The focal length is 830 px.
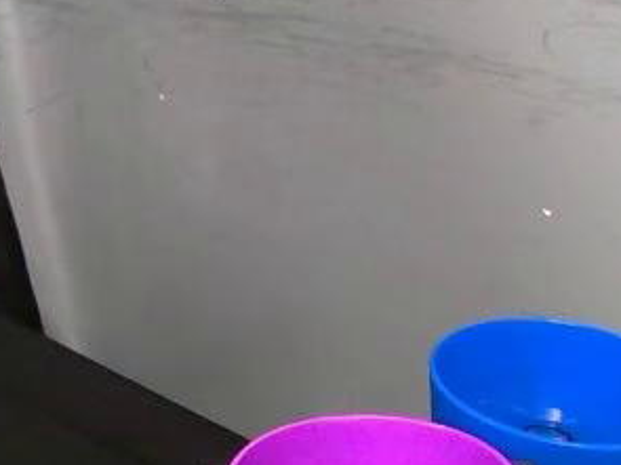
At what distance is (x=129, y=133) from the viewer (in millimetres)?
878

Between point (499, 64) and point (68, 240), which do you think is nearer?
point (499, 64)

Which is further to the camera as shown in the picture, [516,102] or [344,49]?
[344,49]

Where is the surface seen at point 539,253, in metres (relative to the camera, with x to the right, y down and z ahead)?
(0.177, 0.016, 0.639)

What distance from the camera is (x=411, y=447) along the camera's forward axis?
162 mm

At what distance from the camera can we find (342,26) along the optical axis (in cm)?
67.0

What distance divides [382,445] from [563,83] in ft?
1.538

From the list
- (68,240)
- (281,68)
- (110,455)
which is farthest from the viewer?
(68,240)

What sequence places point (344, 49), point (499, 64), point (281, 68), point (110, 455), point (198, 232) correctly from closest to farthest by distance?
point (110, 455) < point (499, 64) < point (344, 49) < point (281, 68) < point (198, 232)

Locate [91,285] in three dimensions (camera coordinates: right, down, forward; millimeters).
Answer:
(-271, 65, 1028)

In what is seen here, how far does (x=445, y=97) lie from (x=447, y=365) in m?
0.451

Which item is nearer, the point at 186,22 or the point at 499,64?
the point at 499,64

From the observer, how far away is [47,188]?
100.5 cm

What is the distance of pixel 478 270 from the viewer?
678 millimetres

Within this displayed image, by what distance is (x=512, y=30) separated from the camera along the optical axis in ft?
1.924

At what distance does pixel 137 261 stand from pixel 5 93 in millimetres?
250

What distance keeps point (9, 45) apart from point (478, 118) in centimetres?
57.8

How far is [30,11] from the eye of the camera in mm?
904

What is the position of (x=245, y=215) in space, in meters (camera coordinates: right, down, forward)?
(-0.064, -0.017, 0.818)

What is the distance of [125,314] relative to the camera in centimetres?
100.8

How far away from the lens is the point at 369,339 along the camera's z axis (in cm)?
78.1

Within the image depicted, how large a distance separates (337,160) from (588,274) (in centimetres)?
23.0
